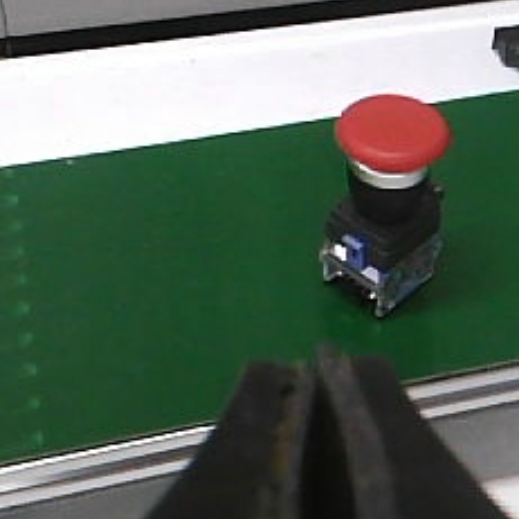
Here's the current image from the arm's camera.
**Question:** In the real world, how wide is the red-capped button @ <392, 133>? Tell me briefly.
**Answer:** Looks like 3.7 centimeters.

